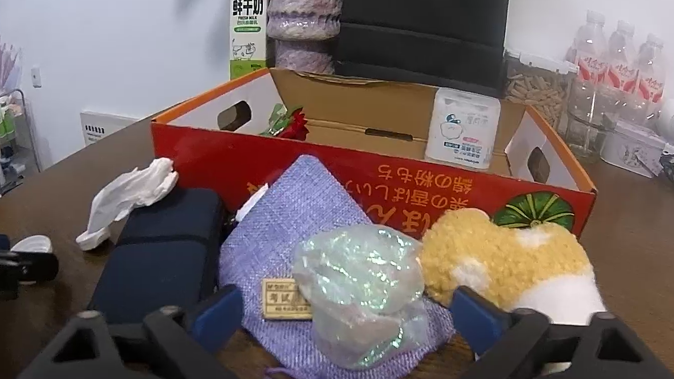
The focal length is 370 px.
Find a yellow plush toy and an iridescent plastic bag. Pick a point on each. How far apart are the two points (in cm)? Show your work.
Yellow plush toy: pixel (539, 268), depth: about 17.0 cm
Iridescent plastic bag: pixel (361, 279), depth: about 15.3 cm
Offset across the image: about 9.1 cm
Depth offset = 17.0 - 15.3 = 1.7 cm
Straight-line distance = sqrt(offset across the image^2 + depth offset^2) = sqrt(9.1^2 + 1.7^2) = 9.3 cm
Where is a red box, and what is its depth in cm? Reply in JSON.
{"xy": [369, 128], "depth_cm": 46.3}
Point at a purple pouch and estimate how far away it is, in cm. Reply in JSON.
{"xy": [308, 203], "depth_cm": 22.5}
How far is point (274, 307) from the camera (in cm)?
19.0
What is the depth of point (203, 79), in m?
0.818
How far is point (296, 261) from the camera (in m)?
0.169
